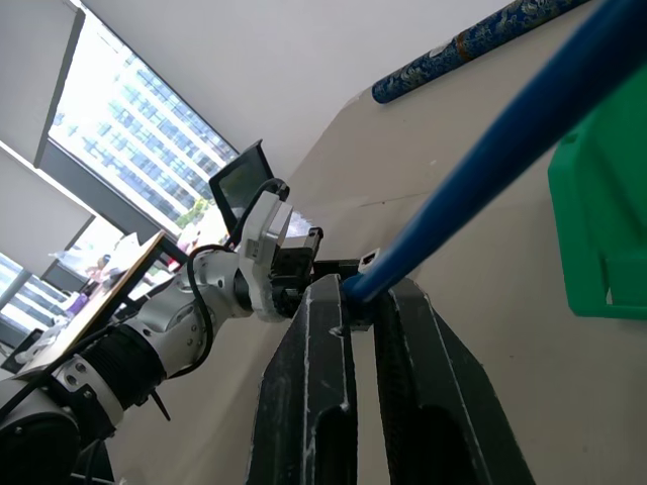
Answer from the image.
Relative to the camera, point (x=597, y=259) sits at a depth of 157 mm.
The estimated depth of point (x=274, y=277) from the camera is 314 mm.
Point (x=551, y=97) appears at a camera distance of 44 mm.
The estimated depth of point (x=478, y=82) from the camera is 480 mm.
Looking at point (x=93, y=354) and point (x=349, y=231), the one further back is point (x=349, y=231).
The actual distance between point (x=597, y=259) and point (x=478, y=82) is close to 389 mm.
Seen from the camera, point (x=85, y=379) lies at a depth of 277 mm.
